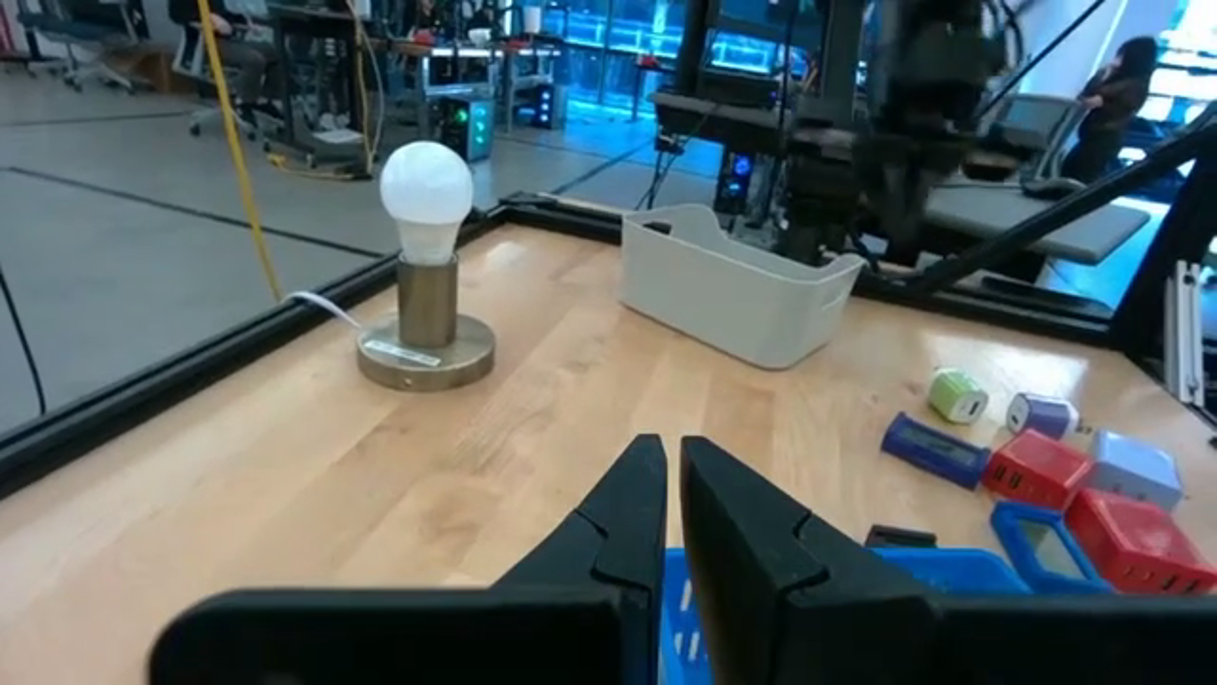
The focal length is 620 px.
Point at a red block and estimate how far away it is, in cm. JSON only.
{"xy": [1037, 469], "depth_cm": 37.5}
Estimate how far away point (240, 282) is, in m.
2.443
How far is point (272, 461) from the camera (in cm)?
33.3
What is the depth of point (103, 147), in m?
3.903
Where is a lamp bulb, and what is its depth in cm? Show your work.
Pixel: (424, 174)
Edge pixels: (426, 141), (426, 263)
Apparent span = 263 - 141 = 122 px
True span ≈ 7.7 cm
Depth = focal length · true span / apparent span = 620 · 7.7 / 122 = 39.1 cm
